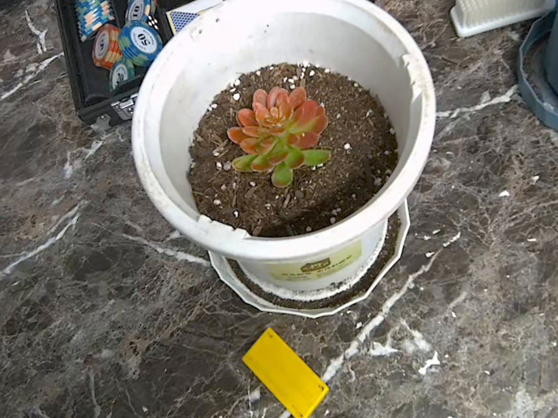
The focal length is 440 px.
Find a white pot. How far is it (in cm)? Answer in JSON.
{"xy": [172, 107], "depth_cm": 26.0}
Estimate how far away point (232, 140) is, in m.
0.28
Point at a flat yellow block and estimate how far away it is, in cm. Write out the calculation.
Position in the image: (286, 376)
Opposite edges: (254, 343), (316, 407)
Size in the image = √((316 − 254)² + (407 − 343)²) = 89 px
Real size ≈ 5.9 cm
Distance = focal length × real size ÷ size in the image = 440 × 5.9 ÷ 89 = 29.2 cm
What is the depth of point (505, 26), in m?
0.42
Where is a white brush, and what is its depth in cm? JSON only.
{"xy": [503, 0], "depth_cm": 39.4}
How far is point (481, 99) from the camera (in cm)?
39.1
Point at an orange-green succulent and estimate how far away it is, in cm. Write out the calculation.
Position in the image: (279, 136)
Opposite edges: (274, 87), (281, 186)
Size in the image = √((281 − 274)² + (186 − 87)²) = 99 px
Real size ≈ 5.7 cm
Distance = focal length × real size ÷ size in the image = 440 × 5.7 ÷ 99 = 25.3 cm
